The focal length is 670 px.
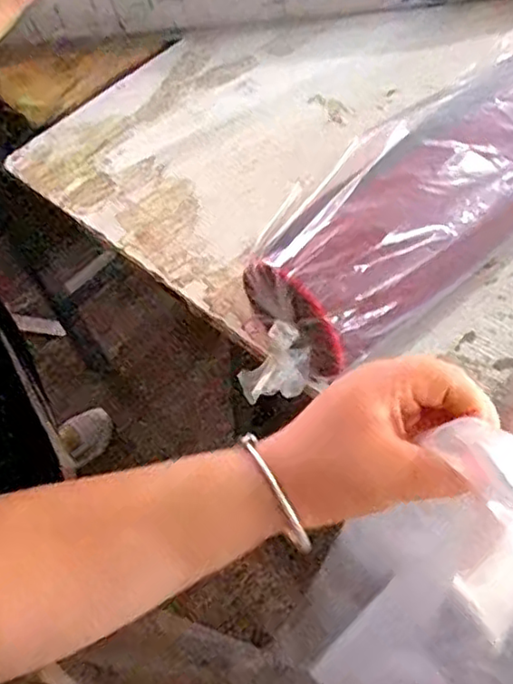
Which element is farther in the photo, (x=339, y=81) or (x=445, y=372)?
(x=339, y=81)

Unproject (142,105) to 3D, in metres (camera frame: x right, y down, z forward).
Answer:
(-0.147, -0.306, 0.862)

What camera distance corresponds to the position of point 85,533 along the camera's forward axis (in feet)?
1.044

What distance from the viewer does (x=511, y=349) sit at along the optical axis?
630 millimetres

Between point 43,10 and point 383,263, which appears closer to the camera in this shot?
point 383,263

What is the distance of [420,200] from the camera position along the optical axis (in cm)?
57.3

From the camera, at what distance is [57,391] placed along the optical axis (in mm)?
1065

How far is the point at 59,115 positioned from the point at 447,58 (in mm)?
524

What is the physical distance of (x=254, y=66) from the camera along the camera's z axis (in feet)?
2.860

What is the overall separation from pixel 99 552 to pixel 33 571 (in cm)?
3.0

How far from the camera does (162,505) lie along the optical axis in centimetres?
32.2

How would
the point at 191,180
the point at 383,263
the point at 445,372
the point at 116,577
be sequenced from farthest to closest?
the point at 191,180
the point at 383,263
the point at 116,577
the point at 445,372

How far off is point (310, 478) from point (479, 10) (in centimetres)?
82.7

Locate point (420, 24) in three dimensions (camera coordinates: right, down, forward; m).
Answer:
(0.224, -0.434, 0.892)

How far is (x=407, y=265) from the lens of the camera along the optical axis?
0.564 m

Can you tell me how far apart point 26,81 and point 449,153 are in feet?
1.936

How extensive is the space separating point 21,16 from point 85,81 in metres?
0.108

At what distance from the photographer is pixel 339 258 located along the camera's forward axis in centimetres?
55.4

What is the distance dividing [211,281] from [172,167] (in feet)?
0.591

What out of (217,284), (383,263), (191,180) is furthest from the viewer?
(191,180)

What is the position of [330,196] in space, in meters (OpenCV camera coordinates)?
(0.067, -0.131, 0.596)

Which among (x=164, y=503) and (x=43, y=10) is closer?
(x=164, y=503)

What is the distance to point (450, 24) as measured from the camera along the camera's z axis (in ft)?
2.929
